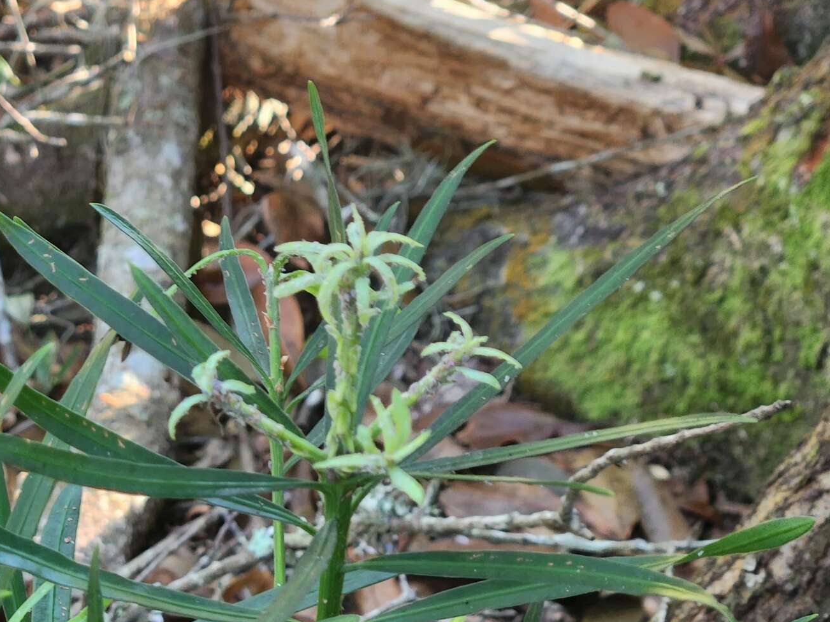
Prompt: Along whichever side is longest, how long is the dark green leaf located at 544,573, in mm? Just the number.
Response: 101

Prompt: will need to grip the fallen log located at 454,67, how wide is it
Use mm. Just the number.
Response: 99

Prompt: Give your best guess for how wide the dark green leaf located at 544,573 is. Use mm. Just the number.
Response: 11

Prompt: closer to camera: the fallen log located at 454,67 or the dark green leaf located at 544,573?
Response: dark green leaf

